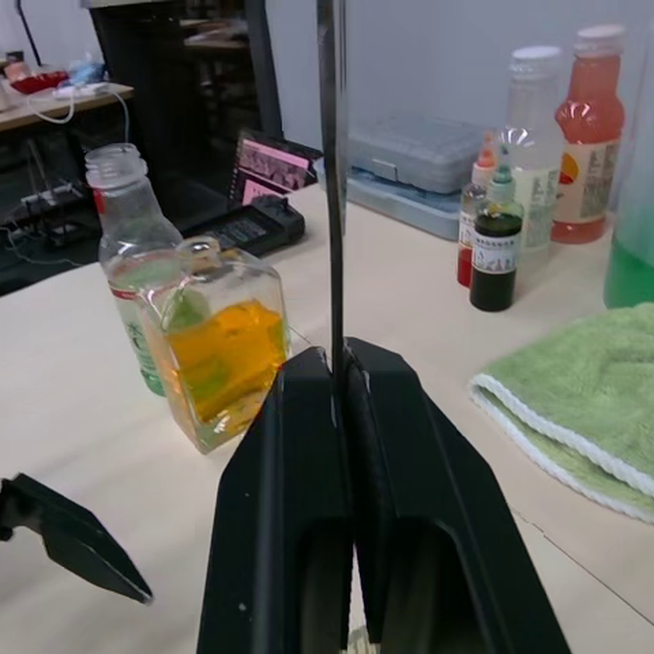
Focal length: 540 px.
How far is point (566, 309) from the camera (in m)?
0.48
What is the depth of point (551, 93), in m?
0.46
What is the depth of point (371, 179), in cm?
70.3
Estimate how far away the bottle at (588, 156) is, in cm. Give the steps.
Physical size: about 20.7 cm
Endpoints: (586, 242), (593, 27)
Apparent size = sqrt((593 - 586)^2 + (242 - 27)^2) = 215 px
Depth = focal length * physical size / apparent size = 540 * 20.7 / 215 = 52.0 cm
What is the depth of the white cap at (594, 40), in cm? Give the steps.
Physical size: about 3.8 cm
Endpoints: (578, 40), (621, 40)
Apparent size = 621 - 578 = 43 px
Depth = focal length * physical size / apparent size = 540 * 3.8 / 43 = 47.7 cm
